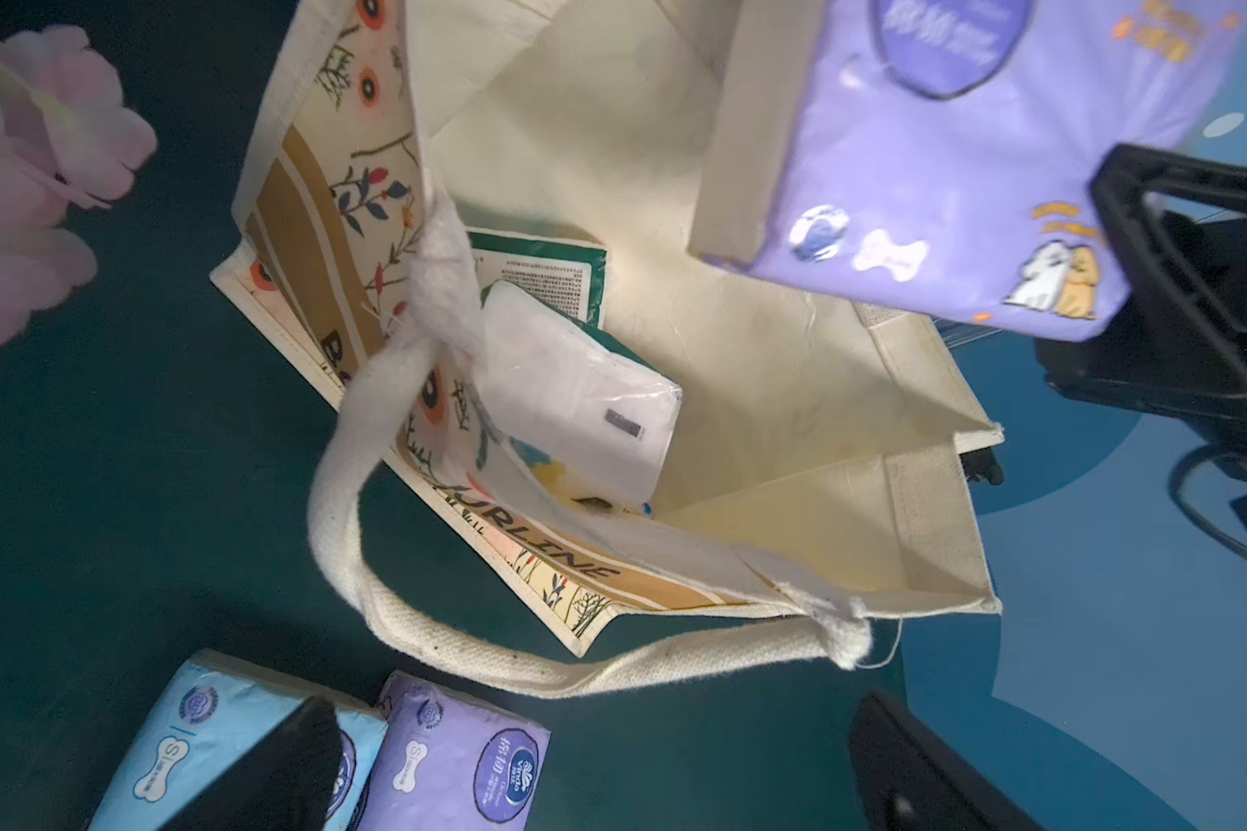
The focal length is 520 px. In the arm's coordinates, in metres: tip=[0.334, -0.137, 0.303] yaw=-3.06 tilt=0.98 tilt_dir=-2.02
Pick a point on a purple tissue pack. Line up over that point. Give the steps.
Purple tissue pack: pixel (944, 149)
Going straight down, the gripper lands at: (319, 610)
Error right in the image ≈ 0.065 m
Error up in the image ≈ 0.110 m
Image right, in the arm's axes = (cos(yaw), sin(yaw)) = (cos(-3.06), sin(-3.06)) = (-0.997, -0.082)
Image up, in the arm's axes = (-sin(yaw), cos(yaw)) = (0.082, -0.997)
Move = error right × image right + error up × image up = 0.065 × (-0.997, -0.082) + 0.110 × (0.082, -0.997) = (-0.056, -0.115) m
Goal = tip + move = (0.334, -0.137) + (-0.056, -0.115) = (0.278, -0.252) m
Distance to move = √((-0.056)² + (-0.115)²) = 0.128 m
Lined up before the move (within 0.02 m)? 0.128 ≥ 0.02, so no
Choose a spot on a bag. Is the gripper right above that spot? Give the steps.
Bag: pixel (667, 111)
Going straight down, the gripper lands at: (319, 610)
Error right in the image ≈ 0.082 m
Error up in the image ≈ 0.222 m
Image right, in the arm's axes = (cos(yaw), sin(yaw)) = (cos(-3.06), sin(-3.06)) = (-0.997, -0.082)
Image up, in the arm's axes = (-sin(yaw), cos(yaw)) = (0.082, -0.997)
Move = error right × image right + error up × image up = 0.082 × (-0.997, -0.082) + 0.222 × (0.082, -0.997) = (-0.064, -0.228) m
Goal = tip + move = (0.334, -0.137) + (-0.064, -0.228) = (0.270, -0.365) m
Distance to move = √((-0.064)² + (-0.228)²) = 0.237 m
Lined up (within 0.02 m)? 0.237 ≥ 0.02, so no
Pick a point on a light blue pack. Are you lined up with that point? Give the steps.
Light blue pack: pixel (213, 738)
Going straight down, the gripper lands at: (319, 610)
Error right in the image ≈ -0.046 m
Error up in the image ≈ -0.046 m
Image right, in the arm's axes = (cos(yaw), sin(yaw)) = (cos(-3.06), sin(-3.06)) = (-0.997, -0.082)
Image up, in the arm's axes = (-sin(yaw), cos(yaw)) = (0.082, -0.997)
Move = error right × image right + error up × image up = -0.046 × (-0.997, -0.082) + (-0.046) × (0.082, -0.997) = (0.042, 0.050) m
Goal = tip + move = (0.334, -0.137) + (0.042, 0.050) = (0.376, -0.087) m
Distance to move = √(0.042² + 0.050²) = 0.065 m
Lined up (within 0.02 m)? 0.065 ≥ 0.02, so no
